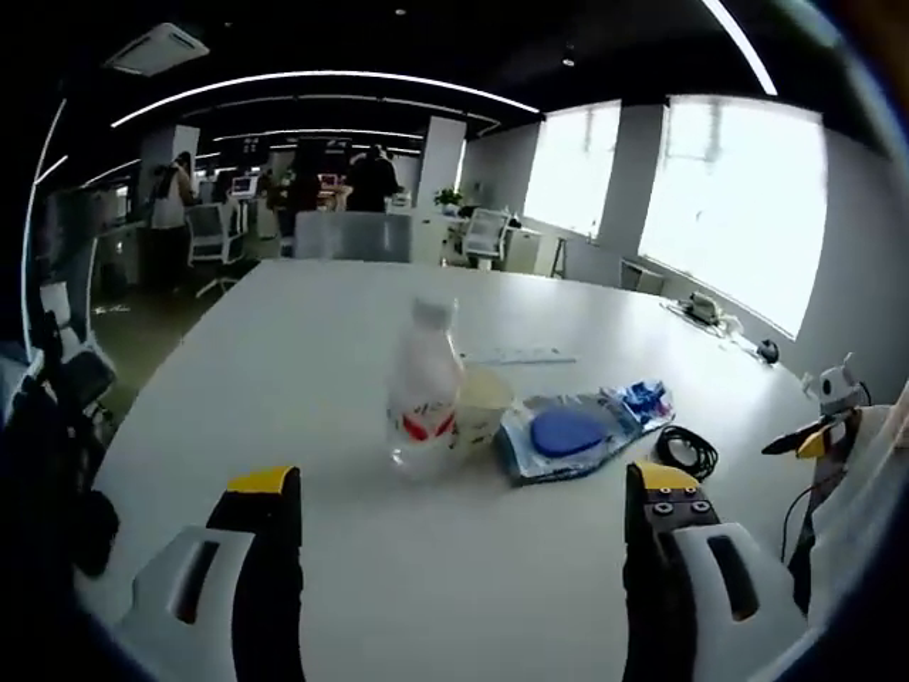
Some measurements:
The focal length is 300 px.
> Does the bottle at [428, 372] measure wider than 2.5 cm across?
yes
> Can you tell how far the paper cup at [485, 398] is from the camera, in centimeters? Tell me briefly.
28 cm or so.
